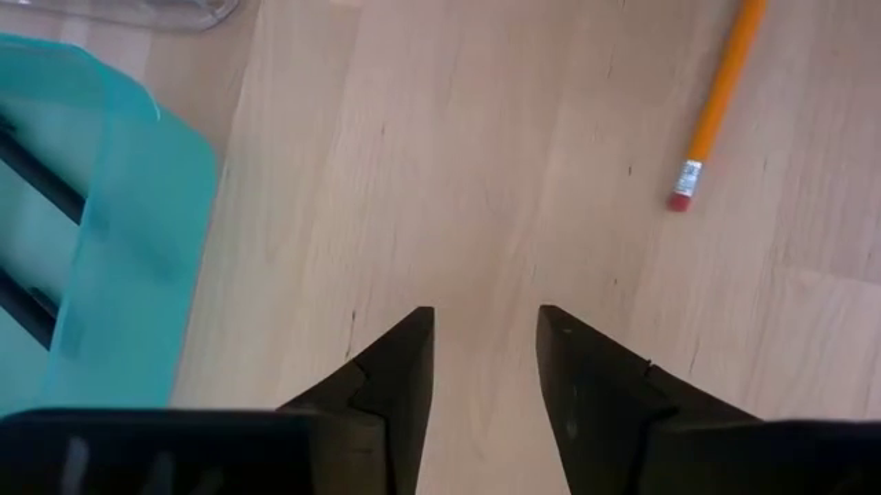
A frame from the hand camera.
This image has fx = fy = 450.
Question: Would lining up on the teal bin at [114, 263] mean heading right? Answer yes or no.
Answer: no

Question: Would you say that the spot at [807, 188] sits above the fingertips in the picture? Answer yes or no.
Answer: Yes.

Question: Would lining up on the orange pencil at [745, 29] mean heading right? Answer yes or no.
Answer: yes

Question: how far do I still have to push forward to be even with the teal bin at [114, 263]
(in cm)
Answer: Something like 4.1 cm.

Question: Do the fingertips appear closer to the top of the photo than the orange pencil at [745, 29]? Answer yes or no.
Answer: No.

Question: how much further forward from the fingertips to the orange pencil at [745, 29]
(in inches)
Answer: 4.0 in ahead.

